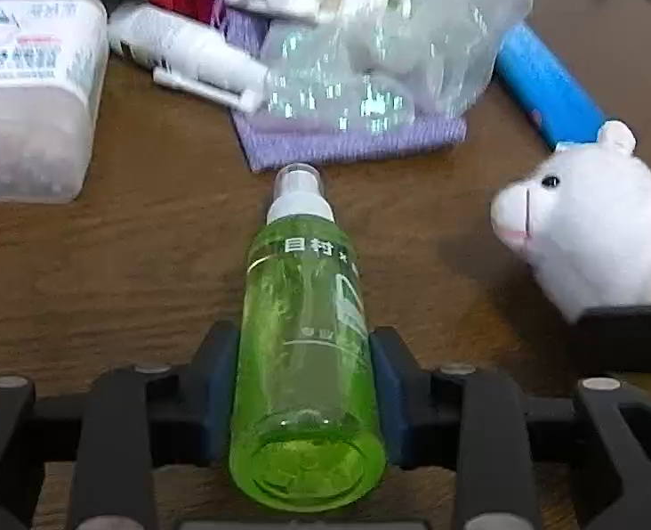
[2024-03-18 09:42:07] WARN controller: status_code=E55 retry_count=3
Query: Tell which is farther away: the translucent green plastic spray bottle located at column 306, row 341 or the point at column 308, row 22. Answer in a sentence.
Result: The point at column 308, row 22 is further away.
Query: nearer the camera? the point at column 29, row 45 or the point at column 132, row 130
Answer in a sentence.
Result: It looks like the point at column 29, row 45 is nearer.
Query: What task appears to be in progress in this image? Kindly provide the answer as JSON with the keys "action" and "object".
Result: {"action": "grasping", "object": "green bottle"}
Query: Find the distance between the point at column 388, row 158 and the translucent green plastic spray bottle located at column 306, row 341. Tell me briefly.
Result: Best guess: 16.2 cm.
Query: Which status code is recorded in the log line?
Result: E55
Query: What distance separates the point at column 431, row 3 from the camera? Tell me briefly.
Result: About 27.7 cm from the camera.
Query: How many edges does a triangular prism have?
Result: Nine edges
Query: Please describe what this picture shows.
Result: A black robotic gripper holds a green translucent bottle above or on a brown wooden surface, with a white plush animal to the right and a purple cloth, clear plastic wrapping and various containers behind it.
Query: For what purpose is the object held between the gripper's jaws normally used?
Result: Holding and dispensing liquid
